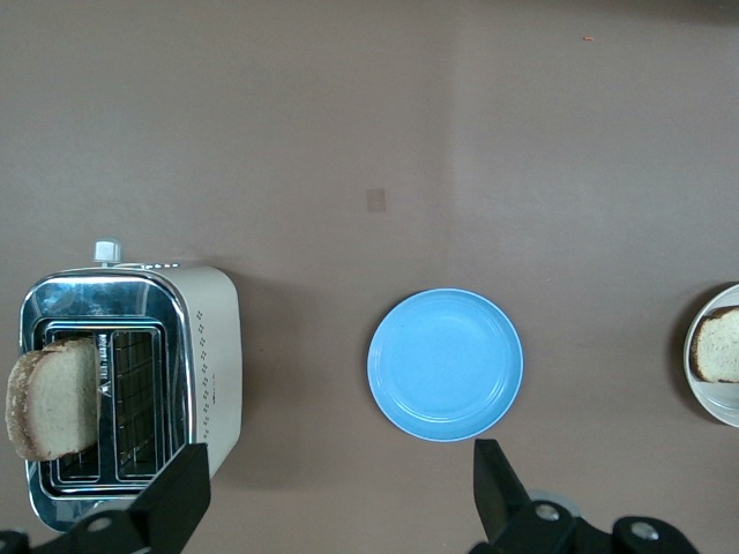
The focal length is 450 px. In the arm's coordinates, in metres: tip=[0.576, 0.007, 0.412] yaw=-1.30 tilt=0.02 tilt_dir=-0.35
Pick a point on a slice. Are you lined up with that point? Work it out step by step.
Slice: at (52, 383)
Where the gripper would land: (363, 305)
Error right in the picture ≈ -0.259 m
Error up in the picture ≈ -0.035 m
Picture right, in the arm's axes = (cos(yaw), sin(yaw)) = (cos(-1.30), sin(-1.30)) = (0.267, -0.964)
Picture up, in the arm's axes = (-sin(yaw), cos(yaw)) = (0.964, 0.267)
Move = error right × picture right + error up × picture up = -0.259 × (0.267, -0.964) + (-0.035) × (0.964, 0.267) = (-0.103, 0.240) m
Target = tip + move = (0.576, 0.007) + (-0.103, 0.240) = (0.473, 0.247) m
Distance to move = √((-0.103)² + 0.240²) = 0.261 m
Lined up (within 0.02 m)? 0.261 ≥ 0.02, so no
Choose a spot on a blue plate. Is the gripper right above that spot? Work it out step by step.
Blue plate: at (445, 362)
Where the gripper would land: (363, 305)
Error right in the picture ≈ 0.106 m
Error up in the picture ≈ -0.076 m
Picture right, in the arm's axes = (cos(yaw), sin(yaw)) = (cos(-1.30), sin(-1.30)) = (0.267, -0.964)
Picture up, in the arm's axes = (-sin(yaw), cos(yaw)) = (0.964, 0.267)
Move = error right × picture right + error up × picture up = 0.106 × (0.267, -0.964) + (-0.076) × (0.964, 0.267) = (-0.045, -0.122) m
Target = tip + move = (0.576, 0.007) + (-0.045, -0.122) = (0.531, -0.115) m
Distance to move = √((-0.045)² + (-0.122)²) = 0.130 m
Lined up (within 0.02 m)? 0.130 ≥ 0.02, so no
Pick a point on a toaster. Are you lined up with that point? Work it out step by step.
Toaster: at (163, 326)
Where the gripper would land: (363, 305)
Error right in the picture ≈ -0.174 m
Error up in the picture ≈ 0.009 m (measured in the arm's xy plane; from this camera angle, the point appears below the landing spot)
Picture right, in the arm's axes = (cos(yaw), sin(yaw)) = (cos(-1.30), sin(-1.30)) = (0.267, -0.964)
Picture up, in the arm's axes = (-sin(yaw), cos(yaw)) = (0.964, 0.267)
Move = error right × picture right + error up × picture up = -0.174 × (0.267, -0.964) + 0.009 × (0.964, 0.267) = (-0.038, 0.170) m
Target = tip + move = (0.576, 0.007) + (-0.038, 0.170) = (0.538, 0.177) m
Distance to move = √((-0.038)² + 0.170²) = 0.174 m
Lined up (within 0.02 m)? 0.174 ≥ 0.02, so no
